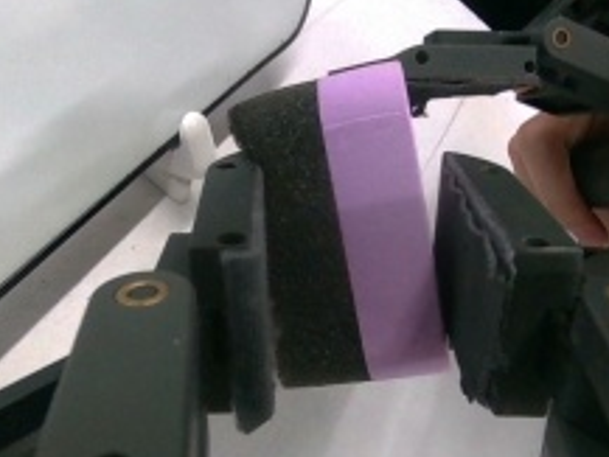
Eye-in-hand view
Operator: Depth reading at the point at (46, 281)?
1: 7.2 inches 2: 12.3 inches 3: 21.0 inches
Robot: 1
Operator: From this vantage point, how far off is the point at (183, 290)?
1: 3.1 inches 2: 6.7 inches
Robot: 1
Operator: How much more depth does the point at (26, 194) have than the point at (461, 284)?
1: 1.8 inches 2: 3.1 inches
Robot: 1
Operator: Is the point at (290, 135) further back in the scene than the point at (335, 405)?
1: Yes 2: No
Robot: 2
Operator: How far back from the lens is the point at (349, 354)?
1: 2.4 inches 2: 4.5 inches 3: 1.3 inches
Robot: 2
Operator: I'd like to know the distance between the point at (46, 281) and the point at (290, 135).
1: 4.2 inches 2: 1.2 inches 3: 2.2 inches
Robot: 1
